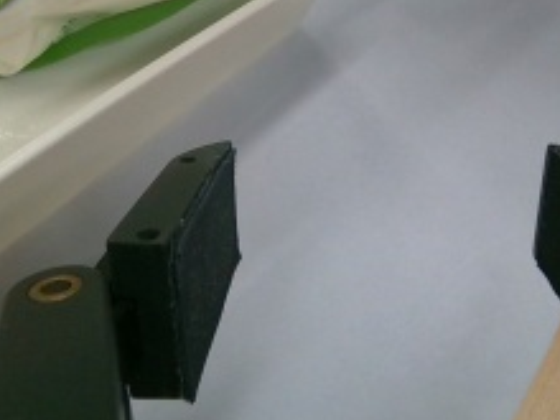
Depth reading at the spot at pixel (8, 372)? -> It's about 5.9 cm away.
Depth estimate for the spot at pixel (355, 263), please. -> Its depth is about 17.9 cm.
Can you estimate how far the spot at pixel (21, 64) is from the spot at pixel (553, 390)? -> I get 20.2 cm.
Which of the spot at pixel (52, 322) and the spot at pixel (411, 49) is the camera farther from? -> The spot at pixel (411, 49) is deeper.
Depth comparison between the spot at pixel (490, 16) and the spot at pixel (553, 390): which is farther? -> The spot at pixel (490, 16) sits farther back.
